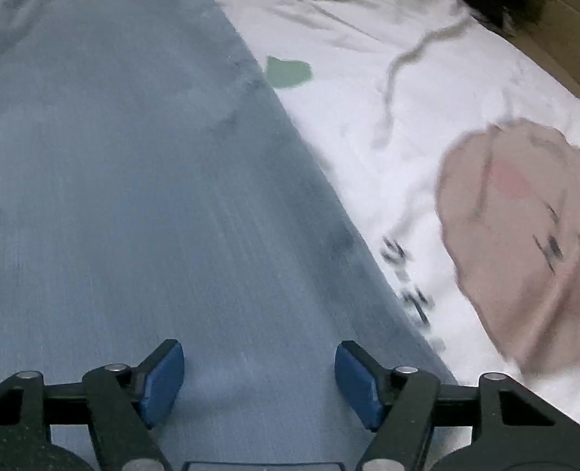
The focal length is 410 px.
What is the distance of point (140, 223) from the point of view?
0.171 m

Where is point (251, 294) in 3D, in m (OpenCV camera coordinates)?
(-0.015, 0.023, 0.157)

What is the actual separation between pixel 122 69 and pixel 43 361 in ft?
0.724

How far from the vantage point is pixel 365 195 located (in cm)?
24.2

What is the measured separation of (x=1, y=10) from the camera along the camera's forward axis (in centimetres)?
28.3

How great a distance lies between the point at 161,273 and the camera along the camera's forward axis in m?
0.157

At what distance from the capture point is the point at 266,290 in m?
0.160

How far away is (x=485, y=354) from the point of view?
0.181 meters

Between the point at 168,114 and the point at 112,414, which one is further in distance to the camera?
the point at 168,114

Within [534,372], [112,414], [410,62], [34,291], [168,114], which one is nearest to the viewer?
[112,414]

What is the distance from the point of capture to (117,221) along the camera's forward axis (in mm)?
171

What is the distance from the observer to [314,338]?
147 mm

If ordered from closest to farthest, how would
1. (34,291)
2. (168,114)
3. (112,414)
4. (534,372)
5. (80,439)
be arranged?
(112,414) → (80,439) → (34,291) → (534,372) → (168,114)

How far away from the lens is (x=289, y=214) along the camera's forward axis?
18.6cm

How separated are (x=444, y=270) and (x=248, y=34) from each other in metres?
0.283

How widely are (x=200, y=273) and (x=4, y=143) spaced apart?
0.178 metres

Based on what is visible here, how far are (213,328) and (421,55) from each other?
342 millimetres

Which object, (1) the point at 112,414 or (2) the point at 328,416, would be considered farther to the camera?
(2) the point at 328,416

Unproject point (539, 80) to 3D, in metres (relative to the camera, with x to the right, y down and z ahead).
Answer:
(0.278, -0.175, 0.369)

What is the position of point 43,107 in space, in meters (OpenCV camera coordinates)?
(-0.171, -0.093, 0.239)

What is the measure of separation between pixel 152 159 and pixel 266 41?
0.206 m

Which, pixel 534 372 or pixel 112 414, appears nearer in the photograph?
pixel 112 414

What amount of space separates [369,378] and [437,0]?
1.665ft
